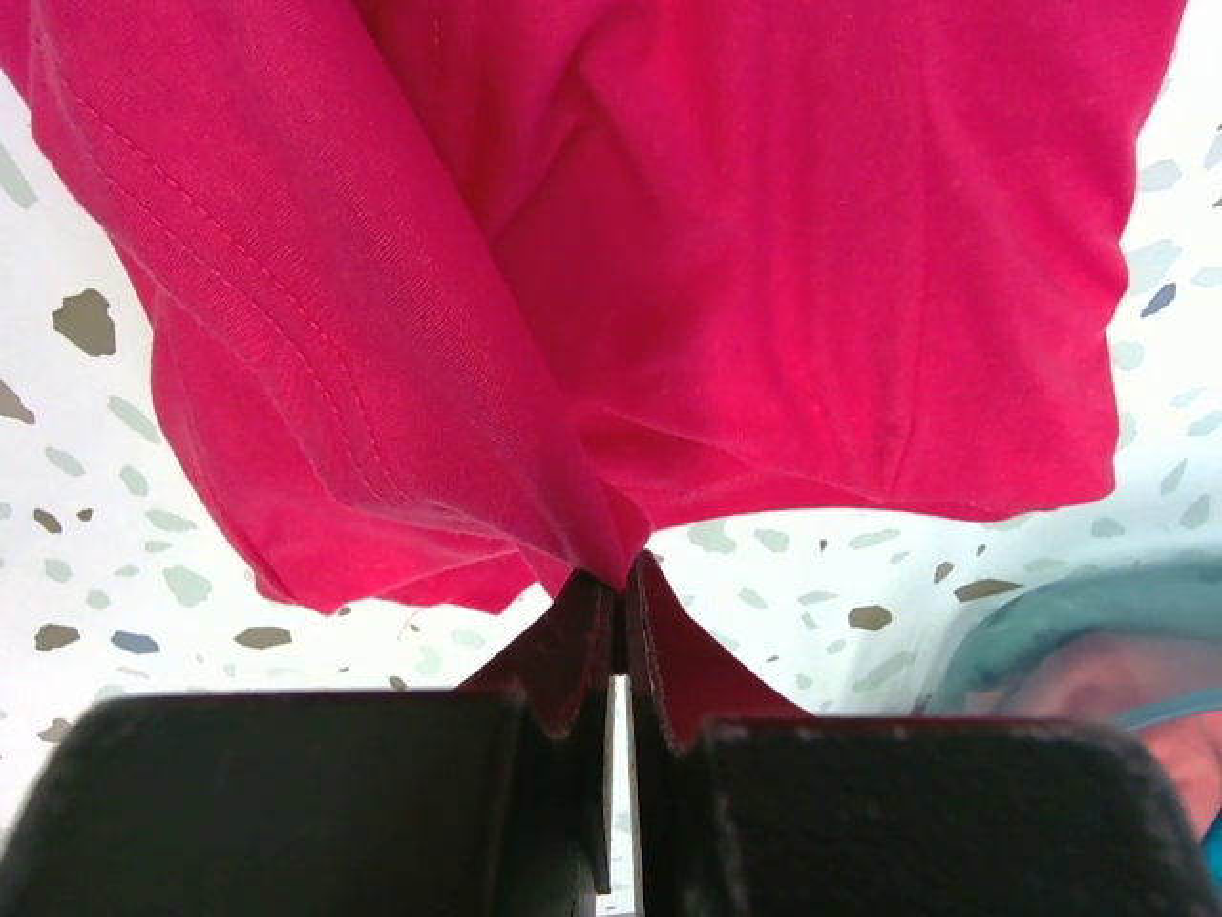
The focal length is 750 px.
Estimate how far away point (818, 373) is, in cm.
20.7
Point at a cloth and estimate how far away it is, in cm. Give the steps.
Pixel: (659, 344)
Opposite edges: (146, 305), (1114, 305)
Size in the image = 1114 - 146 = 968 px
Actual size ~ 25.1 cm
Depth = focal length * actual size / size in the image = 750 * 25.1 / 968 = 19.4 cm
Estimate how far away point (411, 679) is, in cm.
29.6
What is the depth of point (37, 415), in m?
0.208
